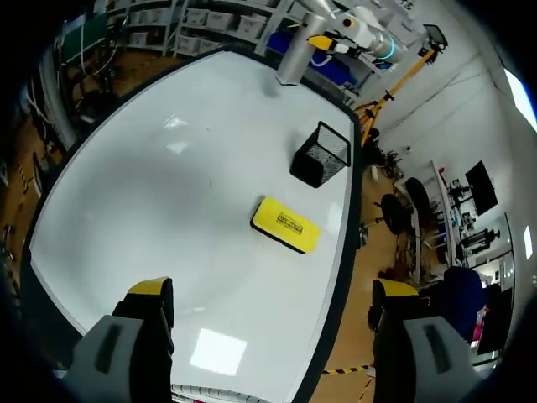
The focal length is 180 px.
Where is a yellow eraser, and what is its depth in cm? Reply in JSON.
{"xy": [289, 228], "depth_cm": 27.2}
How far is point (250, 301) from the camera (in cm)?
23.1
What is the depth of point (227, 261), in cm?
24.3
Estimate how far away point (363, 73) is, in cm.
146.5
